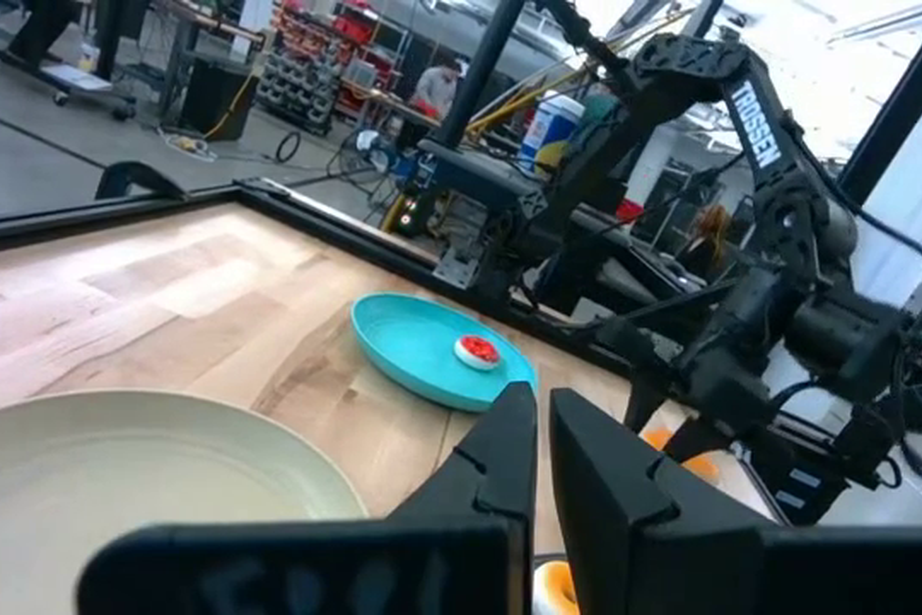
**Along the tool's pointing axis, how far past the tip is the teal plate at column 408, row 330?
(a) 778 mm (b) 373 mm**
b

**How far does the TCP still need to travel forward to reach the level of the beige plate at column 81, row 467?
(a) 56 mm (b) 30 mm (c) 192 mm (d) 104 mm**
d

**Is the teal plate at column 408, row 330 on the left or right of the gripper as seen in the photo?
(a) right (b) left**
b

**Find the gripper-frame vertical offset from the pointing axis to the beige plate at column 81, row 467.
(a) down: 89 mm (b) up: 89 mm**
a

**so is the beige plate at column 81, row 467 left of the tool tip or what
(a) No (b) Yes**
b

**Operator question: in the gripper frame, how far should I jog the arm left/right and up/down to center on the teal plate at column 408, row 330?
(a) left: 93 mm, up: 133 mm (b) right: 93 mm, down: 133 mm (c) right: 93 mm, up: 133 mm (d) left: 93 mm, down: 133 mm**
d

